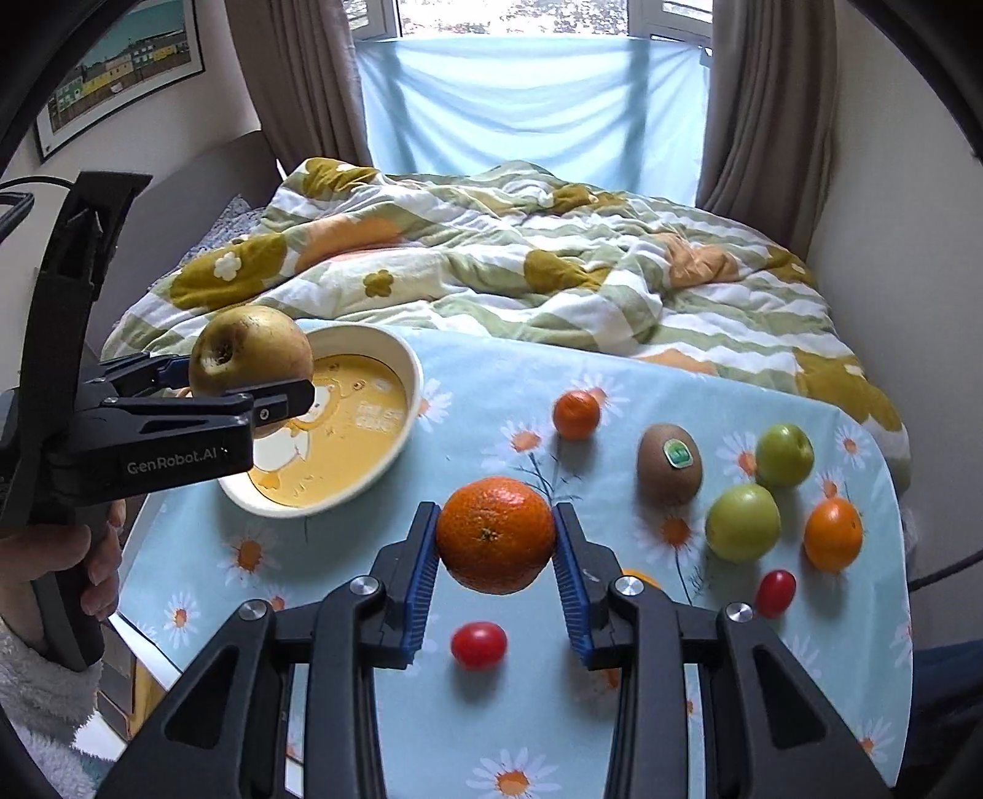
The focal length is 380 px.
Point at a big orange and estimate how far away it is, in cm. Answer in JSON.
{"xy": [496, 533], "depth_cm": 10.1}
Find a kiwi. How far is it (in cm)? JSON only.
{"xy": [670, 464], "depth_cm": 23.2}
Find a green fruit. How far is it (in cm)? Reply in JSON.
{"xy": [742, 520], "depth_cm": 19.4}
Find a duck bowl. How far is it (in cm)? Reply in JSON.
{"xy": [346, 337], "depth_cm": 34.5}
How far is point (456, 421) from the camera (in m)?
0.309
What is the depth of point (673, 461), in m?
0.232
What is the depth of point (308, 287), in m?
0.714
